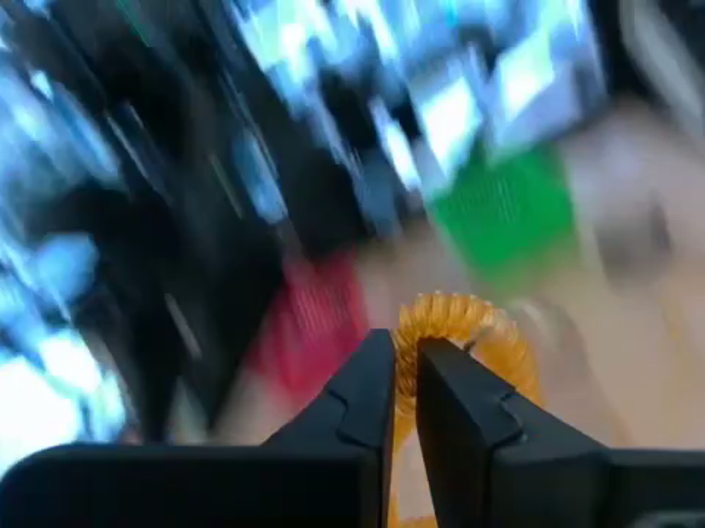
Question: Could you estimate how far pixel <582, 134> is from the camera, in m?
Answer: 0.540 m

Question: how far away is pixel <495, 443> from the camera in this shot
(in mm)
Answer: 59 mm

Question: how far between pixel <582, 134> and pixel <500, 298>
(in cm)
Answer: 25.5 cm

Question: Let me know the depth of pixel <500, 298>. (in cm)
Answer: 41.6 cm

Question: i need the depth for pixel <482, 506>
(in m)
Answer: 0.061 m

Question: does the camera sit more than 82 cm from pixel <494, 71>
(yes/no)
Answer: No

